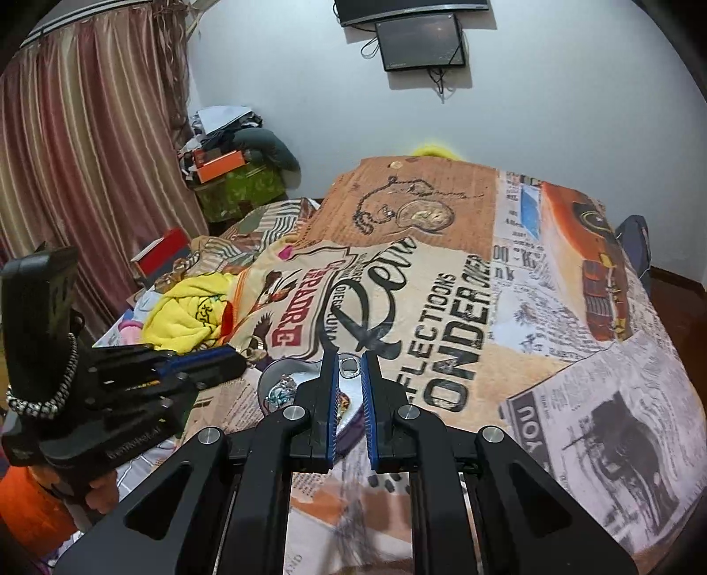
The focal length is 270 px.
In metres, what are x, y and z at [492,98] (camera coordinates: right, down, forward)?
(0.690, -0.909, 0.895)

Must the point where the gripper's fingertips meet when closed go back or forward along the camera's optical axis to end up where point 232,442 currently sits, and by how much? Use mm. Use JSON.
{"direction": "back", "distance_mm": 61}

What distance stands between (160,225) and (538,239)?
2.009 metres

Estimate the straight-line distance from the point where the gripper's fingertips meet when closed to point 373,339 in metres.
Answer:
0.154

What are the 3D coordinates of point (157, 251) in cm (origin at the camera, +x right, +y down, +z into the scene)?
(-85.1, -18.8, 102.1)

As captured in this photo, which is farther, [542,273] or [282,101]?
[282,101]

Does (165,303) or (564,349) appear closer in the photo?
(564,349)

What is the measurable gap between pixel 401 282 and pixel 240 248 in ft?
2.601

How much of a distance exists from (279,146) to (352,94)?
1.810 ft

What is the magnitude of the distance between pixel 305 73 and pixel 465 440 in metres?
1.752

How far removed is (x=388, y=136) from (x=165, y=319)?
135.1cm

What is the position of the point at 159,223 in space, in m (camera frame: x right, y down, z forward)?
(-1.265, -0.475, 1.507)

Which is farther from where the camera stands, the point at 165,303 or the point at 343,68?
the point at 343,68

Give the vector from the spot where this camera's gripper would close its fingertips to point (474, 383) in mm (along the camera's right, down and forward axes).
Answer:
(115, 44, 86)

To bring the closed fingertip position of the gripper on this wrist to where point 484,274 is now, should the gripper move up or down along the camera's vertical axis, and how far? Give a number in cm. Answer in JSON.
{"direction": "up", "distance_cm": 6.4}

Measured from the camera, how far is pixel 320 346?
0.292 metres

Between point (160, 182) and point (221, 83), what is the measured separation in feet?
2.816

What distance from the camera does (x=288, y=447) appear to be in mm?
67

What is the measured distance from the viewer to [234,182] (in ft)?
4.637

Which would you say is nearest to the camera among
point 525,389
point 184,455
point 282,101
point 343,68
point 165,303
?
point 184,455

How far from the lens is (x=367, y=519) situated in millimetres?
153

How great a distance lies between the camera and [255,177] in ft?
4.989

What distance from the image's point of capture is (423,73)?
0.964 meters

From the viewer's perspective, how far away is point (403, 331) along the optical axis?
10.82 inches

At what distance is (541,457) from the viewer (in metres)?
0.156

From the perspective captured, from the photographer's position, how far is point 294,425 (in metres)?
0.073

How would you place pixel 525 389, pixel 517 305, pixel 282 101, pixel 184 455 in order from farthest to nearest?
pixel 282 101, pixel 517 305, pixel 525 389, pixel 184 455
